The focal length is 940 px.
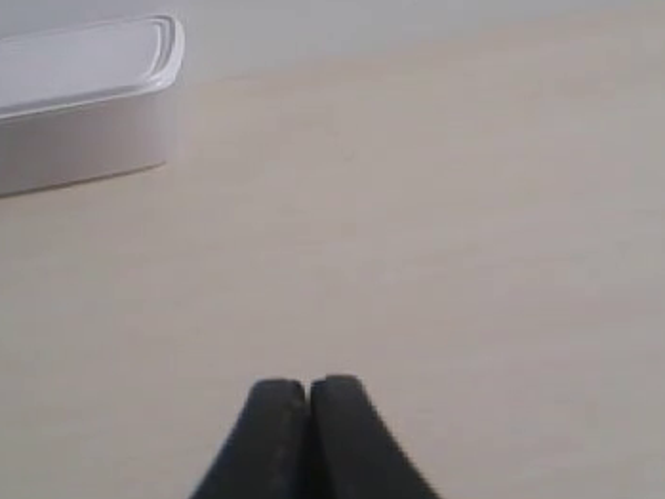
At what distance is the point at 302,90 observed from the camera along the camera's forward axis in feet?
2.189

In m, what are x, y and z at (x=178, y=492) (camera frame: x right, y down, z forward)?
(-0.061, 0.095, 0.374)

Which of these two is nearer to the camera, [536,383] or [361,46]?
[536,383]

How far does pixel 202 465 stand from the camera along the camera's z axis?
0.383 meters

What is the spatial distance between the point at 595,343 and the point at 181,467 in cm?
18.0

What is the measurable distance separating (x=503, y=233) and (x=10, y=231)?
294mm

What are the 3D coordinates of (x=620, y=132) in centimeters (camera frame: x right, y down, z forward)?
(16.7, -6.9, 55.3)

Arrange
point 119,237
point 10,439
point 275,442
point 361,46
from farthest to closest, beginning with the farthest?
point 361,46 → point 119,237 → point 10,439 → point 275,442

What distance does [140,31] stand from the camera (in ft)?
2.113

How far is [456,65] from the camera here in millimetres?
665

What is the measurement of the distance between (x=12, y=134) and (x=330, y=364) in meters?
0.279

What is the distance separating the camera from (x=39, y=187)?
602 mm

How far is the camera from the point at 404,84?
25.63 inches

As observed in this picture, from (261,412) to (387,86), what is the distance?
0.563m

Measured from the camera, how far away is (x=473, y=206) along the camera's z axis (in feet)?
1.675

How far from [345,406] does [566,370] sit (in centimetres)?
30.6

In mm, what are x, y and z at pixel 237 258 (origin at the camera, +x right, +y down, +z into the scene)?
(-51, 5, 503)

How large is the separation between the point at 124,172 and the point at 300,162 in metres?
0.117

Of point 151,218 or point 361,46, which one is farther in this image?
point 361,46

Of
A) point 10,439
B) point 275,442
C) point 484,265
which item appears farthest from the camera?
point 484,265

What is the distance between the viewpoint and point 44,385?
439 mm

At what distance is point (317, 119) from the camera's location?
0.626 metres

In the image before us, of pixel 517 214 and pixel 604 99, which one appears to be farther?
pixel 604 99
